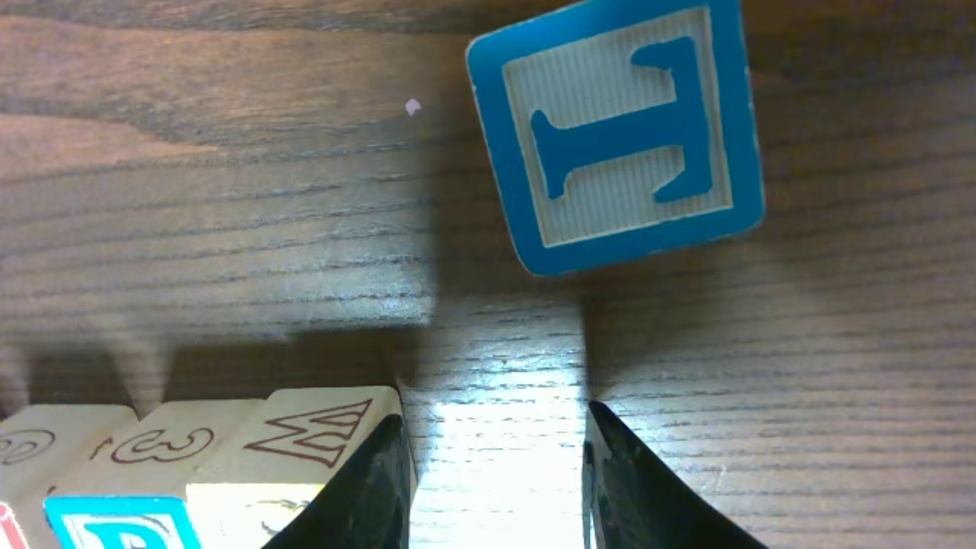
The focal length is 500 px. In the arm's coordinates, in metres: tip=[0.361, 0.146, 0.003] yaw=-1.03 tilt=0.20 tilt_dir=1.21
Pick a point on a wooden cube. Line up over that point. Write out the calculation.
Wooden cube: at (52, 436)
Spot straight below the gripper: (490, 417)
Error right in the picture ≈ -0.096 m
Error up in the picture ≈ -0.006 m
Picture right, in the arm's axes = (cos(yaw), sin(yaw)) = (cos(-1.03), sin(-1.03)) = (0.515, -0.857)
Picture up, in the arm's axes = (-sin(yaw), cos(yaw)) = (0.857, 0.515)
Move = error right * picture right + error up * picture up = -0.096 * (0.515, -0.857) + (-0.006) * (0.857, 0.515) = (-0.055, 0.079) m
Target = tip + move = (0.361, 0.146) + (-0.055, 0.079) = (0.306, 0.225) m
Distance to move = sqrt((-0.055)^2 + 0.079^2) = 0.096 m
Already lined up (within 0.02 m)? 0.096 >= 0.02, so no
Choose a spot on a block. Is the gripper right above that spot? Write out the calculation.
Block: at (612, 78)
Spot straight below the gripper: (490, 417)
Error right in the picture ≈ 0.018 m
Error up in the picture ≈ 0.065 m
Picture right, in the arm's axes = (cos(yaw), sin(yaw)) = (cos(-1.03), sin(-1.03)) = (0.515, -0.857)
Picture up, in the arm's axes = (-sin(yaw), cos(yaw)) = (0.857, 0.515)
Move = error right * picture right + error up * picture up = 0.018 * (0.515, -0.857) + 0.065 * (0.857, 0.515) = (0.065, 0.018) m
Target = tip + move = (0.361, 0.146) + (0.065, 0.018) = (0.426, 0.164) m
Distance to move = sqrt(0.065^2 + 0.018^2) = 0.067 m
Lined up (within 0.02 m)? 0.067 >= 0.02, so no
